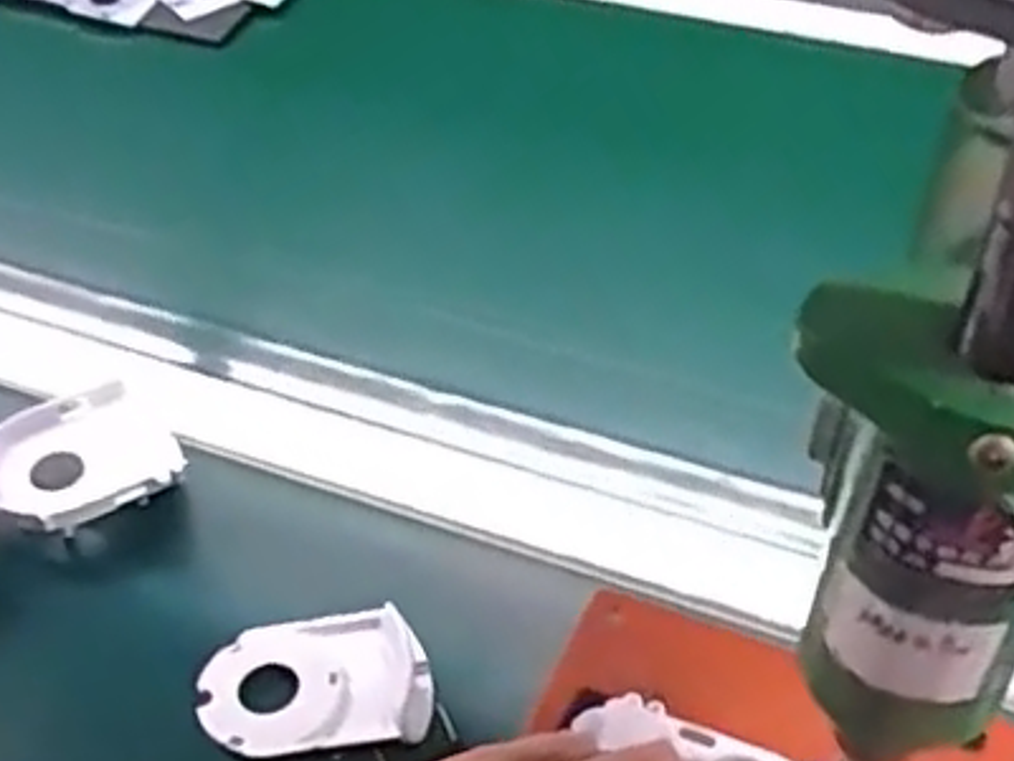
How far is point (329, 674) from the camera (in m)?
0.53
